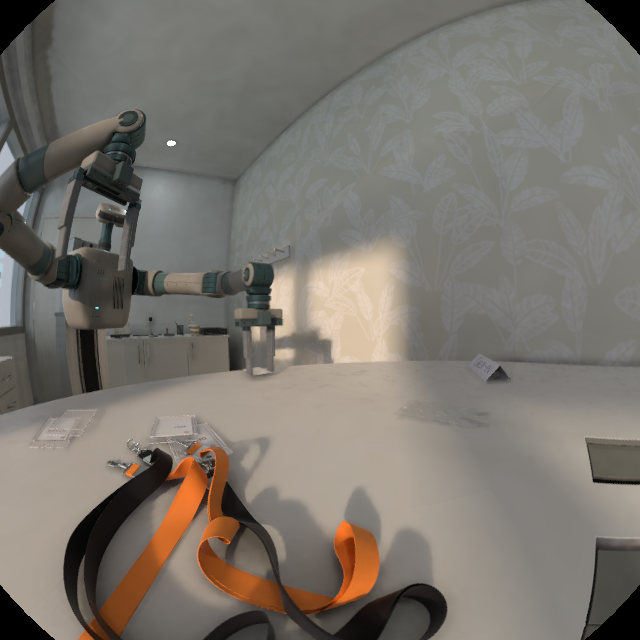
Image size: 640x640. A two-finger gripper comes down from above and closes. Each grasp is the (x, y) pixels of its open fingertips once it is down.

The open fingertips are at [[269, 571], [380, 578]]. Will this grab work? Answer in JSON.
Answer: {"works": false, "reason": "blocked"}

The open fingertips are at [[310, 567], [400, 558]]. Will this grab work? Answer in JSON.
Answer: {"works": true}

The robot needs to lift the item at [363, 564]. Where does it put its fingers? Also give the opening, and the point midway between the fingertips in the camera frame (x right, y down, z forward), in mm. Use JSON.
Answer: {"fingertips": [[316, 568], [394, 565]], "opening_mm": 49, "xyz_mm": [22, 154, 99]}

